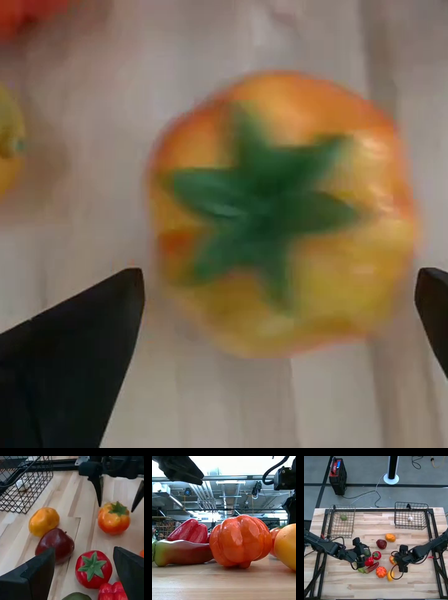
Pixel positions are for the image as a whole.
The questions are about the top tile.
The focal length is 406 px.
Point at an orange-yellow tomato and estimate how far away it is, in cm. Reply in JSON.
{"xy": [278, 212], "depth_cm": 9.0}
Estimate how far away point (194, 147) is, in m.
0.093
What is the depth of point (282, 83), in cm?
9.7
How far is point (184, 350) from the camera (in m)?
0.151
